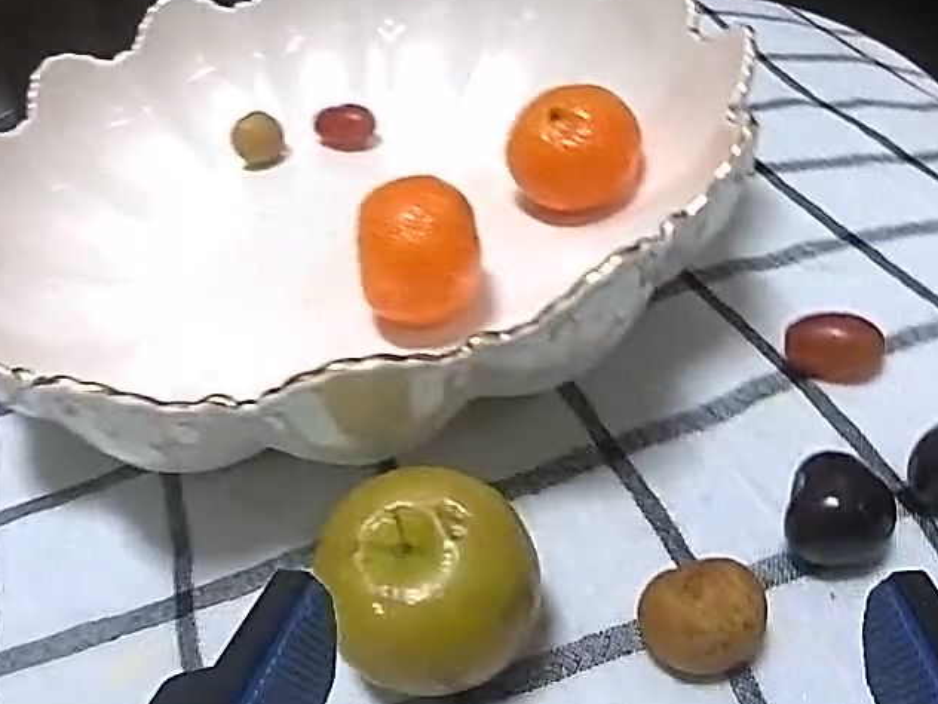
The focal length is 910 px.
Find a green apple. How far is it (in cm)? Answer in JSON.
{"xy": [425, 559], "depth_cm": 17.1}
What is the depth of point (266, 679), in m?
0.091
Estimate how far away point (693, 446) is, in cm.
24.3
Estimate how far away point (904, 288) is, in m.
0.284
